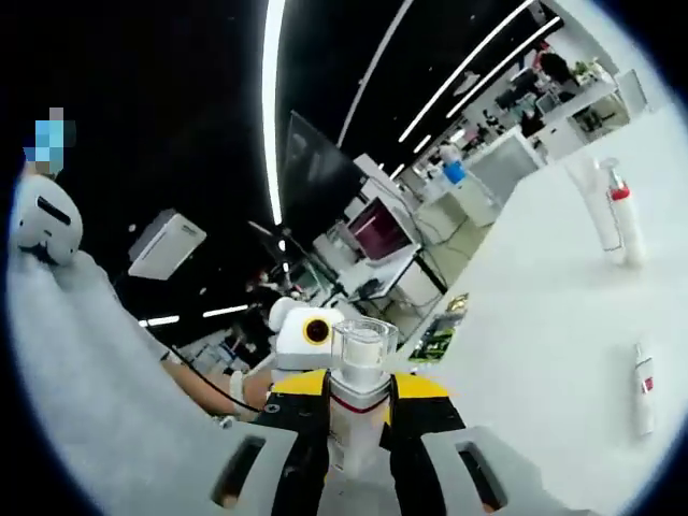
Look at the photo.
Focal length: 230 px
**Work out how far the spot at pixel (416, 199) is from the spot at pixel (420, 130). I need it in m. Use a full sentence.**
The straight-line distance between the spot at pixel (416, 199) and the spot at pixel (420, 130) is 2.485 m.

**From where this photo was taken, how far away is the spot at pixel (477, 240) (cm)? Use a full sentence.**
The spot at pixel (477, 240) appears at a camera distance of 268.7 cm.

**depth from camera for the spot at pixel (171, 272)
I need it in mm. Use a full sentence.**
The spot at pixel (171, 272) lies at roughly 2155 mm from the camera.

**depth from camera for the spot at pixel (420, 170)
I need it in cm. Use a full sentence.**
The spot at pixel (420, 170) is at a depth of 522.2 cm.

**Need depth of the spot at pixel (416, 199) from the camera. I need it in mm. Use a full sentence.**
The distance from the camera to the spot at pixel (416, 199) is 4002 mm.

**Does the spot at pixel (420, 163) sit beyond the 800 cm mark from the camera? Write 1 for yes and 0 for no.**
0

